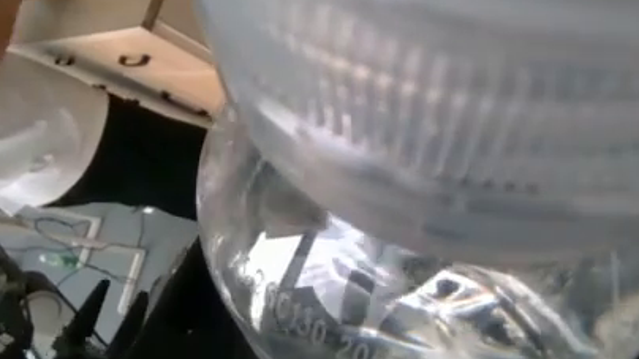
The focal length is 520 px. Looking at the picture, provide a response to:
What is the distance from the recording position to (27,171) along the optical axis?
1.192 m

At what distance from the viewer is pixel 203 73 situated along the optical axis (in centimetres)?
91.4

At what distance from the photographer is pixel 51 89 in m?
1.207

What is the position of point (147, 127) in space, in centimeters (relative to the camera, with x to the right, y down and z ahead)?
(-42.5, -12.9, 132.3)

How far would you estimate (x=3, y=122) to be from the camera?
1.139 metres

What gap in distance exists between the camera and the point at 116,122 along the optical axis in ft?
4.213

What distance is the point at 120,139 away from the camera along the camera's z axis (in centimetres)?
129.3

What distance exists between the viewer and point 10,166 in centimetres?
116.7

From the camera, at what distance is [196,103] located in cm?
121.7

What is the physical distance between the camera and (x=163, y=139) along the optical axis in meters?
1.360

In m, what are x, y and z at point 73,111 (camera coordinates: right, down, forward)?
(-0.566, -0.156, 1.232)
